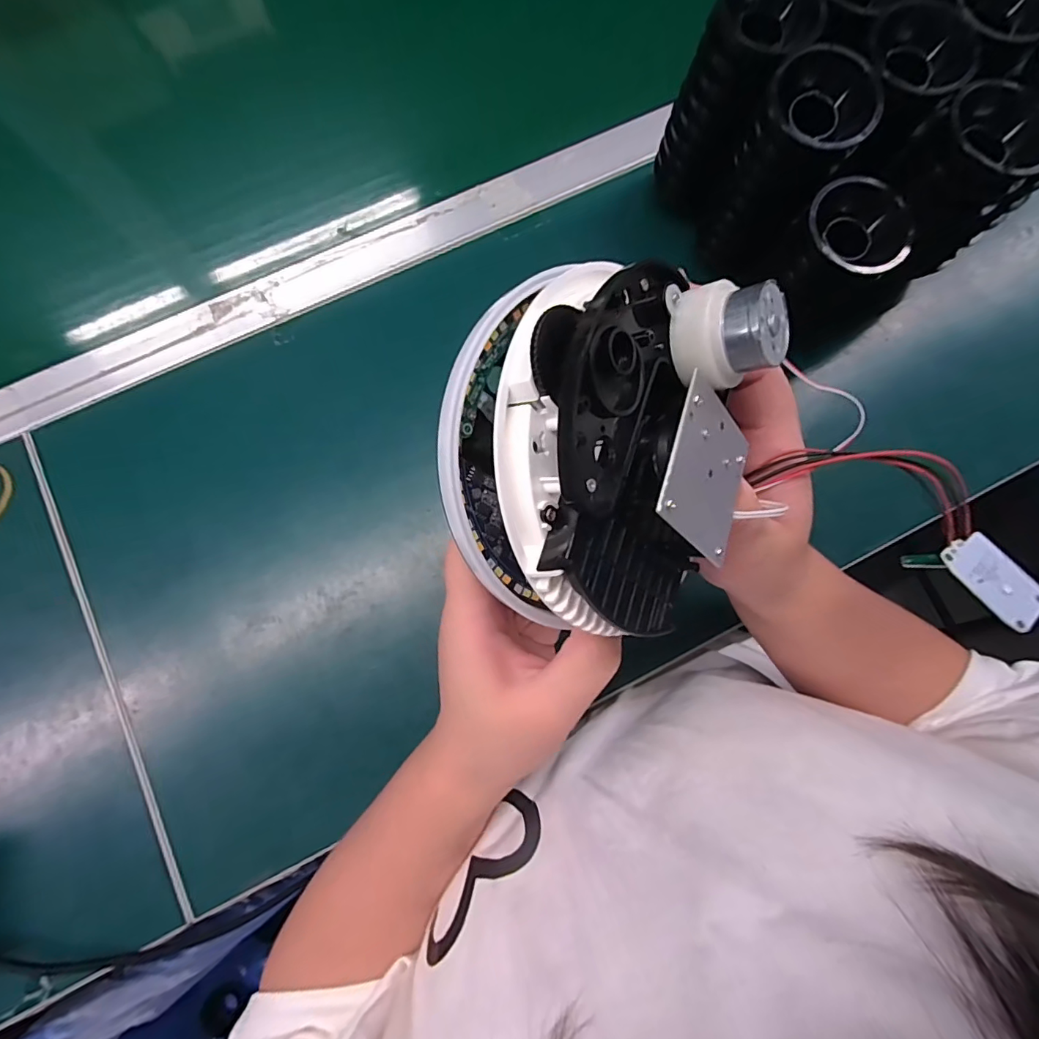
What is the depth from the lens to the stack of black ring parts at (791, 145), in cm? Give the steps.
Edges: (872, 65), (698, 250)
Real size parallel to the image plane ≈ 15.9 cm
Size in the image = √((872 − 698)² + (250 − 65)²) = 254 px
Focal length ≈ 490 px
Depth = focal length × real size / size in the image = 490 × 15.9 / 254 = 30.7 cm
